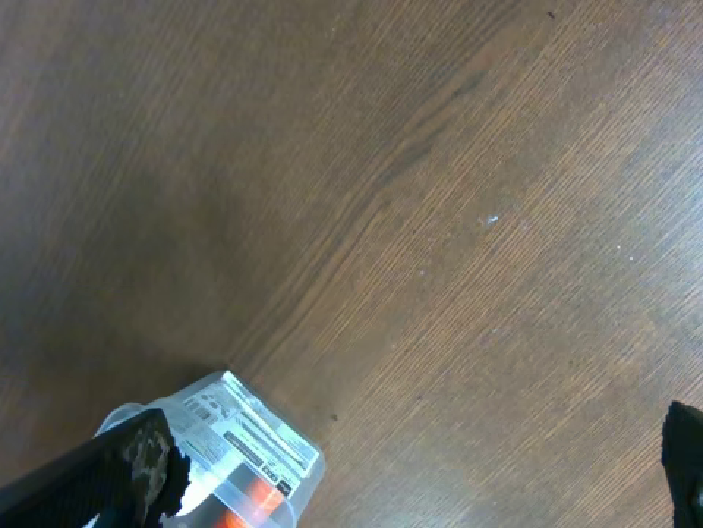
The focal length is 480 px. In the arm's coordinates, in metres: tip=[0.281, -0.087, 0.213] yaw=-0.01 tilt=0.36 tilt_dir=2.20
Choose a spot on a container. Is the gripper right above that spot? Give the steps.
Container: pixel (259, 464)
Where the gripper would land: (476, 268)
Offset right in the image ≈ -0.126 m
Offset up in the image ≈ -0.120 m
Image right, in the arm's axes = (cos(yaw), sin(yaw)) = (cos(-0.01), sin(-0.01)) = (1.000, -0.010)
Image up, in the arm's axes = (-sin(yaw), cos(yaw)) = (0.010, 1.000)
Move = offset right × image right + offset up × image up = -0.126 × (1.000, -0.010) + (-0.120) × (0.010, 1.000) = (-0.127, -0.119) m
Target = tip + move = (0.281, -0.087) + (-0.127, -0.119) = (0.154, -0.206) m
Distance to move = √((-0.127)² + (-0.119)²) = 0.174 m
Lined up (within 0.02 m)? 0.174 ≥ 0.02, so no
